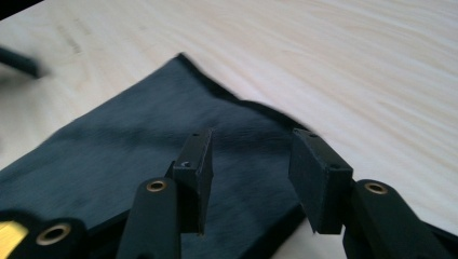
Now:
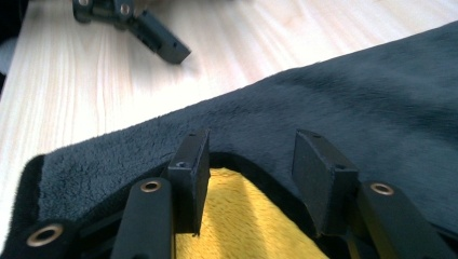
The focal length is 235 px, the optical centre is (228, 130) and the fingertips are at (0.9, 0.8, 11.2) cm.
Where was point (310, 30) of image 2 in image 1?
[92, 89]
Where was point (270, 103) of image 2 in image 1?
[45, 159]
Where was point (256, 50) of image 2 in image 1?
[52, 117]
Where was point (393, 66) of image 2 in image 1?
[125, 105]
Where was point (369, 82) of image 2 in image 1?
[102, 123]
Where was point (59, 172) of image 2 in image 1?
out of view
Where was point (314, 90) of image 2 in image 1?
[75, 139]
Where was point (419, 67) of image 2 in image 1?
[141, 101]
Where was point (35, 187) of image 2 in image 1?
out of view
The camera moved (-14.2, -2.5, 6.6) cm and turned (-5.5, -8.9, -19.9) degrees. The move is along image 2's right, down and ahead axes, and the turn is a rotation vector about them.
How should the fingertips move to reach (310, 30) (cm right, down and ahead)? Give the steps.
Match in image 1: (92, 89)
Lens distortion: small
With the camera's turn undone = (92, 89) rotated by (5.5, 8.9, 19.9) degrees = (158, 33)
Disparity in x = 158 − 310 = -152 px
Pixels from centre = 158 − 228 = -70 px
Depth = (focal length × move right − pixels from centre × move ahead) ÷ disparity = (235 × (-14.2) − (-70) × 6.6) ÷ (-152) = (-3337 − (-462)) ÷ (-152) = -2875 ÷ (-152) = 18.9 cm
Right of the camera = (x − centre x) × depth ÷ focal length = (310 − 228) × 18.9 ÷ 235 = 6.6 cm
Down from the camera = (y − centre y) × depth ÷ focal length = (30 − 130) × 18.9 ÷ 235 = -8.0 cm
Offset = (right, down, depth) − fingertips = (6.6, -8.0, 18.9) − (0.9, 0.8, 11.2) = (5.7, -8.8, 7.7) cm
Between the fingers? no
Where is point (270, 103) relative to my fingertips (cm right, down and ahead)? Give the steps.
Match in image 1: (45, 159)
Lens distortion: small
With the camera's turn undone = (45, 159) rotated by (5.5, 8.9, 19.9) degrees = (101, 83)
Disparity in x = 101 − 270 = -169 px
Pixels from centre = 101 − 228 = -127 px
Depth = (focal length × move right − pixels from centre × move ahead) ÷ disparity = (235 × (-14.2) − (-127) × 6.6) ÷ (-169) = (-3337 − (-838.2)) ÷ (-169) = -2498.8 ÷ (-169) = 14.8 cm
Right of the camera = (x − centre x) × depth ÷ focal length = (270 − 228) × 14.8 ÷ 235 = 2.6 cm
Down from the camera = (y − centre y) × depth ÷ focal length = (103 − 130) × 14.8 ÷ 235 = -1.7 cm
Offset = (right, down, depth) − fingertips = (2.6, -1.7, 14.8) − (0.9, 0.8, 11.2) = (1.7, -2.5, 3.6) cm
Between the fingers? no
